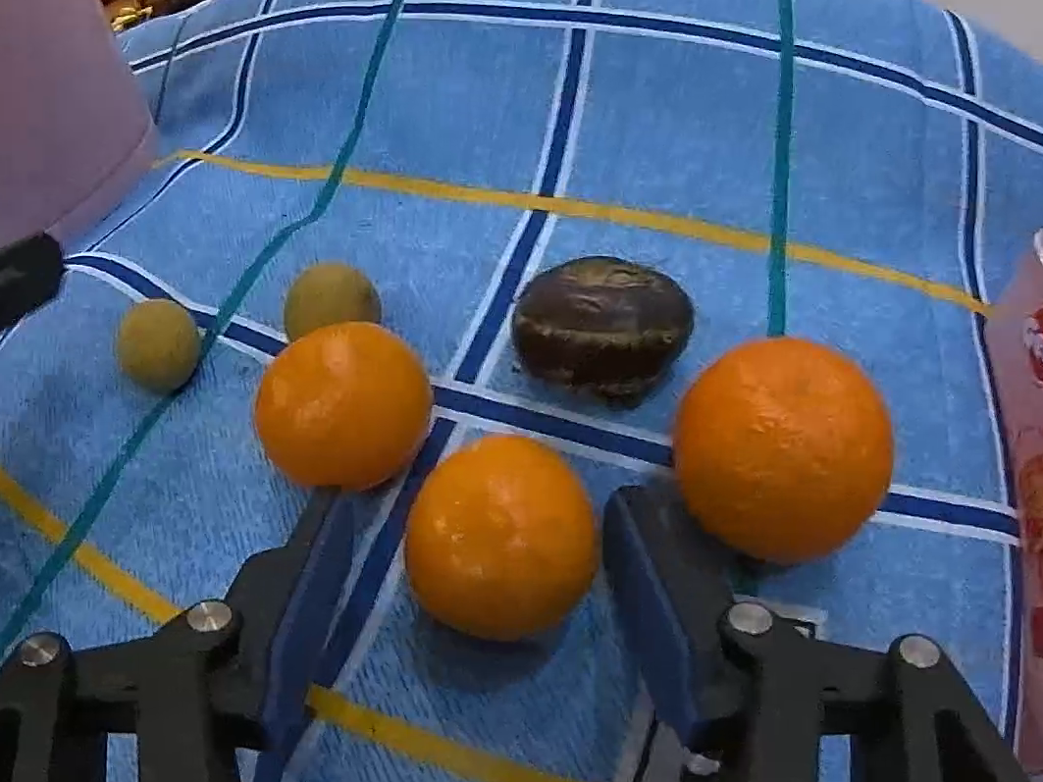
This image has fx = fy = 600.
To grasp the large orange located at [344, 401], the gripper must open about 0.036 m.
